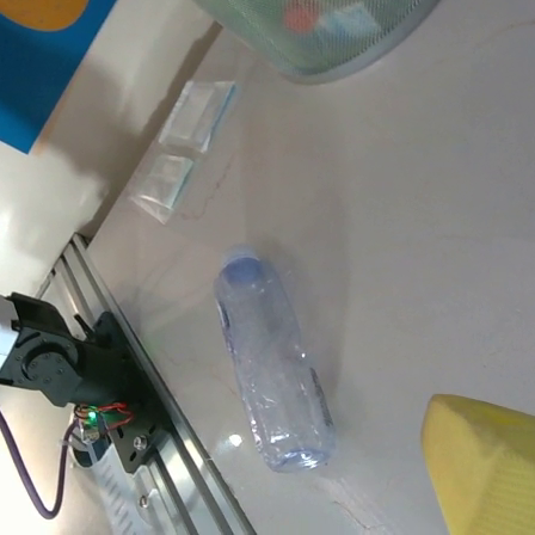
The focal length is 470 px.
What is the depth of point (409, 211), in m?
0.34
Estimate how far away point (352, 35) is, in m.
0.41
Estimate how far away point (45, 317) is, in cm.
44.5
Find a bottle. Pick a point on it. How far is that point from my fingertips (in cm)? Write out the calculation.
Where the fingertips would meet: pixel (207, 416), depth ~ 9.4 cm
Bottle: pixel (283, 398), depth ~ 31.4 cm
Forward = object depth - fingertip depth = 31.4 - 9.4 = 22.0 cm
Right of the fingertips ~ 5.4 cm
Down from the fingertips ~ 6.7 cm
Straight-line distance = sqrt(forward**2 + right**2 + down**2) = sqrt(22.0**2 + 5.4**2 + 6.7**2) = 23.6 cm
